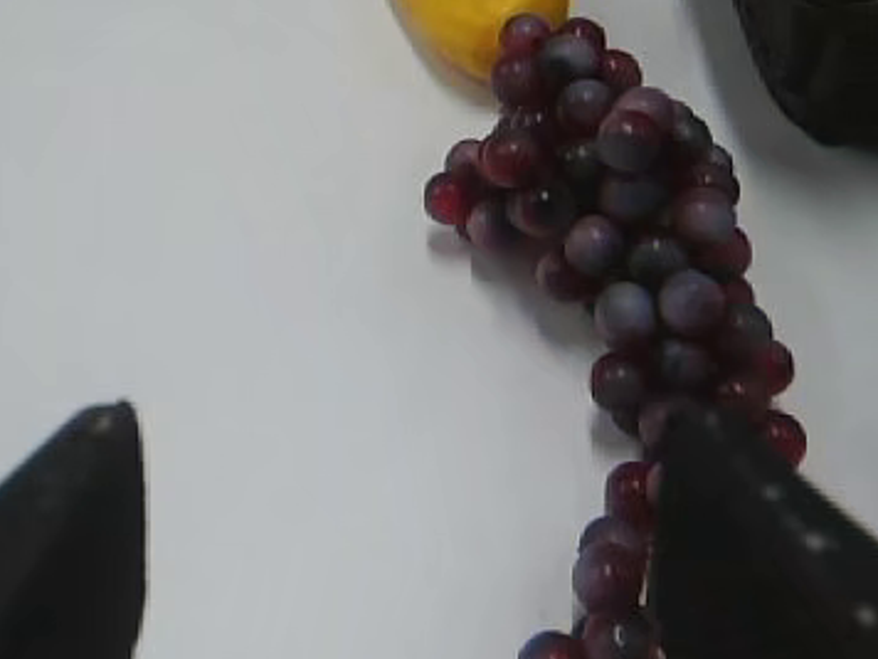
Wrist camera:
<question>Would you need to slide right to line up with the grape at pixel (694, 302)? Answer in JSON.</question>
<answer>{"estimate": true}</answer>
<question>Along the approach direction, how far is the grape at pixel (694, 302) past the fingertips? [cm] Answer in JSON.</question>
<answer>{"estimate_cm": 19.9}</answer>
